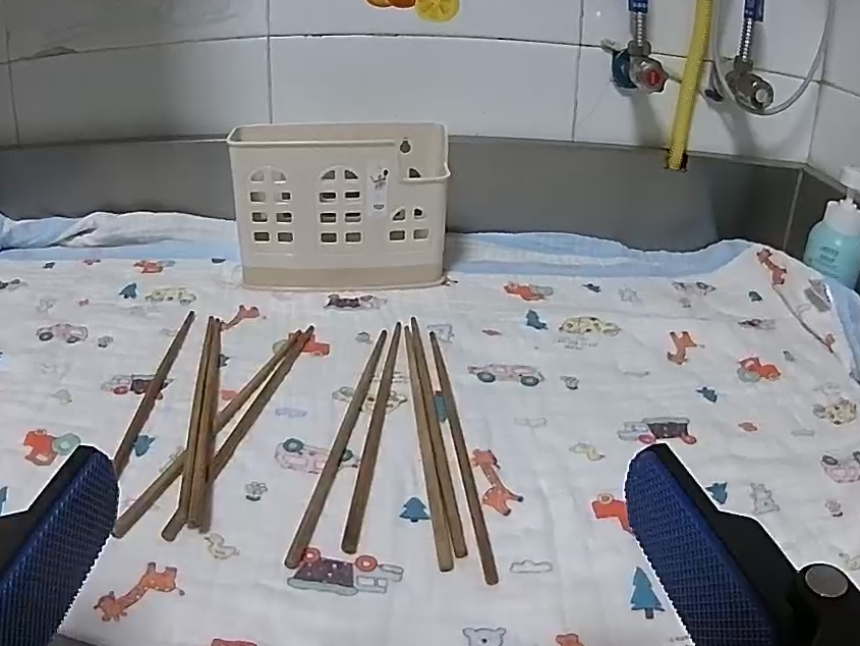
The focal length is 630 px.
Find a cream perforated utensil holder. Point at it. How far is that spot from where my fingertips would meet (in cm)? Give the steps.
Where the fingertips would meet: pixel (372, 448), depth ≈ 12.9 cm
Cream perforated utensil holder: pixel (340, 205), depth ≈ 54.9 cm
Ahead = object depth - fingertip depth = 54.9 - 12.9 = 42.0 cm
Right of the fingertips ≈ -2.4 cm
Down from the fingertips ≈ -9.8 cm
Distance = sqrt(ahead^2 + right^2 + down^2) = sqrt(42.0^2 + (-2.4)^2 + (-9.8)^2) = 43.2 cm
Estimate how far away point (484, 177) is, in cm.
65.9
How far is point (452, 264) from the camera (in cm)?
63.8
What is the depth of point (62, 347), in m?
0.49
